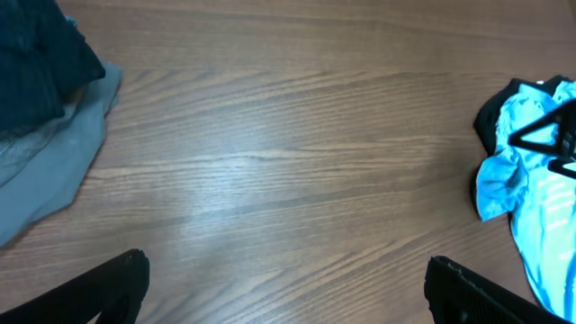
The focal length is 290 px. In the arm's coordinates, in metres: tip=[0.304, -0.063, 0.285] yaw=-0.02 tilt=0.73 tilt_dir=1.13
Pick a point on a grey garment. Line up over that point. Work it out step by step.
Grey garment: pixel (39, 192)
Spot straight below the gripper: (206, 232)
Offset right in the picture: about -0.159 m
Offset up in the picture: about 0.039 m
Picture right, in the arm's axes = (cos(yaw), sin(yaw)) = (cos(-0.02), sin(-0.02)) = (1.000, -0.020)
Picture up, in the arm's axes = (-sin(yaw), cos(yaw)) = (0.020, 1.000)
Move = offset right * picture right + offset up * picture up = -0.159 * (1.000, -0.020) + 0.039 * (0.020, 1.000) = (-0.158, 0.042) m
Target = tip + move = (0.304, -0.063) + (-0.158, 0.042) = (0.146, -0.021) m
Distance to move = sqrt((-0.158)^2 + 0.042^2) = 0.163 m
Lined up to begin with (within 0.02 m)? 0.163 >= 0.02, so no
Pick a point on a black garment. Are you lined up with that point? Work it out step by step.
Black garment: pixel (50, 64)
Spot straight below the gripper: (206, 232)
Offset right in the picture: about -0.142 m
Offset up in the picture: about 0.136 m
Picture right, in the arm's axes = (cos(yaw), sin(yaw)) = (cos(-0.02), sin(-0.02)) = (1.000, -0.020)
Picture up, in the arm's axes = (-sin(yaw), cos(yaw)) = (0.020, 1.000)
Move = offset right * picture right + offset up * picture up = -0.142 * (1.000, -0.020) + 0.136 * (0.020, 1.000) = (-0.139, 0.139) m
Target = tip + move = (0.304, -0.063) + (-0.139, 0.139) = (0.165, 0.076) m
Distance to move = sqrt((-0.139)^2 + 0.139^2) = 0.197 m
Lined up (within 0.02 m)? 0.197 >= 0.02, so no
